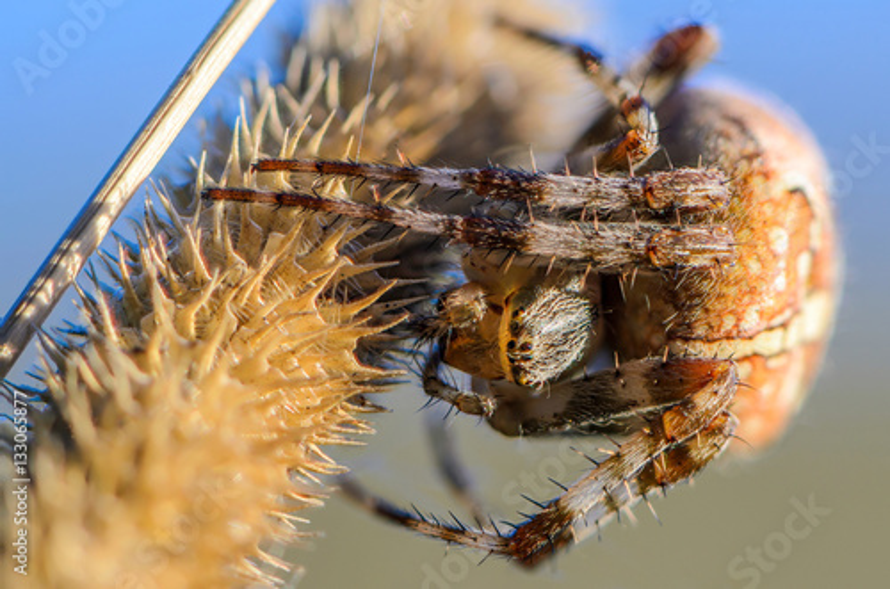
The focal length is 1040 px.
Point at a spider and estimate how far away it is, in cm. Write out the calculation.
Location: (622, 285)
Opposite edges: (371, 499), (809, 141)
Apparent span = √((809 - 371)² + (499 - 141)²) = 566 px
Actual span ≈ 1.6 cm
Distance = focal length · actual span / apparent span = 1040 · 1.6 / 566 = 2.9 cm
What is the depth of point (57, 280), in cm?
2.4
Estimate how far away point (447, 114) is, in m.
0.03
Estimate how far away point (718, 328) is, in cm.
2.9
